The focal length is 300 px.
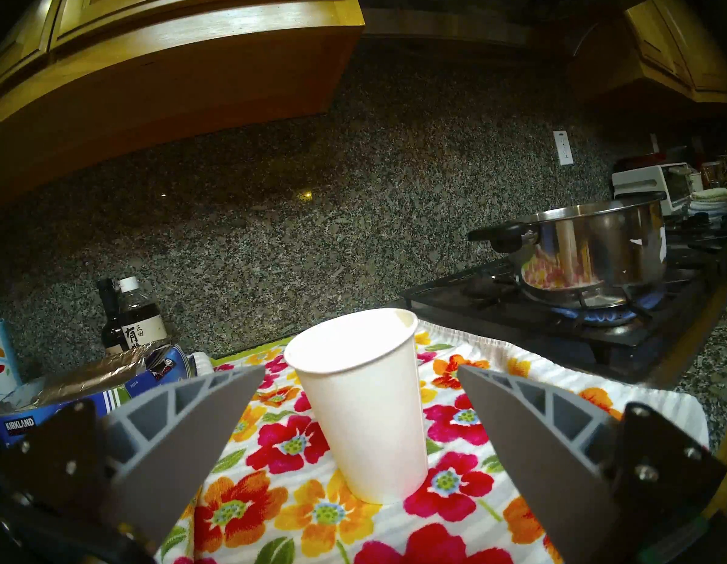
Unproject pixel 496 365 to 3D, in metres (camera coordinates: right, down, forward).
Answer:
(0.140, 0.088, 0.301)

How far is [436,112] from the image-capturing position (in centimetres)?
72.6

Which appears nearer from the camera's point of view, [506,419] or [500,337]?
[506,419]

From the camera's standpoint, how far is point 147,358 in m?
0.30

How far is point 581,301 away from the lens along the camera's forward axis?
305mm

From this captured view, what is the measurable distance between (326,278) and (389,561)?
0.56 meters

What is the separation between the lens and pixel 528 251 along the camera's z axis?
34.8 centimetres

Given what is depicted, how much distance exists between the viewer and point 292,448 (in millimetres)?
246

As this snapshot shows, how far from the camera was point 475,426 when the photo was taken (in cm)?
21.9

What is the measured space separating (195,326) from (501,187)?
2.773 ft

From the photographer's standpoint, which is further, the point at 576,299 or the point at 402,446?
the point at 576,299

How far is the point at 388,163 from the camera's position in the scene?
2.276 ft

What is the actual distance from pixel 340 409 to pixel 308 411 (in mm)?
173

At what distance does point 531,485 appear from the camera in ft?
0.22

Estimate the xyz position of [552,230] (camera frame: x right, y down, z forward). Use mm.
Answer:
(205, -56, 306)

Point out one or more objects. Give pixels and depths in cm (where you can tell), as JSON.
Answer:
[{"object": "blue flame", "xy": [603, 317], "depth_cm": 28.9}, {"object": "steel pot", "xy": [591, 247], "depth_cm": 28.1}, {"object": "white paper water cup", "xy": [362, 407]}]

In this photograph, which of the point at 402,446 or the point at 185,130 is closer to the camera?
the point at 402,446

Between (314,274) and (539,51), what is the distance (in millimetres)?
977
